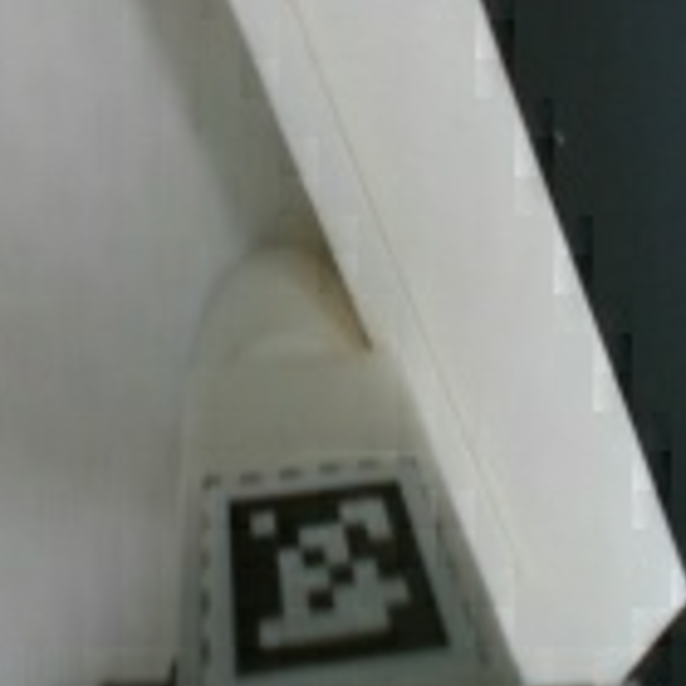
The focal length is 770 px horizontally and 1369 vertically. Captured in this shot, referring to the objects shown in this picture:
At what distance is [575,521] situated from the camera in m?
0.123

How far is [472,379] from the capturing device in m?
0.116

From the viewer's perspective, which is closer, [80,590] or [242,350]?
[242,350]

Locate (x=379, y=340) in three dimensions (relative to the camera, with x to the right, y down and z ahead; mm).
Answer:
(5, 0, 113)

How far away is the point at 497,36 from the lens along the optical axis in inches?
5.33

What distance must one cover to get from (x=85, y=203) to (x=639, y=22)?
97 mm

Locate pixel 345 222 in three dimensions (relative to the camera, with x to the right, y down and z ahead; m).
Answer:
(0.000, -0.010, 0.109)

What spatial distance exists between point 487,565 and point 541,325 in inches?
0.91

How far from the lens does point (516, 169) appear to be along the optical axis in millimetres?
111

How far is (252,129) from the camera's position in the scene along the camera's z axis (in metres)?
0.132

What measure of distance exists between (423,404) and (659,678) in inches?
3.08

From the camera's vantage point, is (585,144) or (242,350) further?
(585,144)

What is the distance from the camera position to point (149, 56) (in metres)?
0.128

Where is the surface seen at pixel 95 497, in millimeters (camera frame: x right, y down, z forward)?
(-46, 16, 142)

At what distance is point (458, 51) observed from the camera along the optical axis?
10.7 centimetres

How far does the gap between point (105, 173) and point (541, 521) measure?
0.079 metres

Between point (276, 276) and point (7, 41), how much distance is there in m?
0.050

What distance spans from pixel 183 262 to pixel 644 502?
0.078m

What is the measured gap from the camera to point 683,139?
0.142 m

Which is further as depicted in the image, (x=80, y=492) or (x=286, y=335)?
(x=80, y=492)

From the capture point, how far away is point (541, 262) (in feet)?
0.374
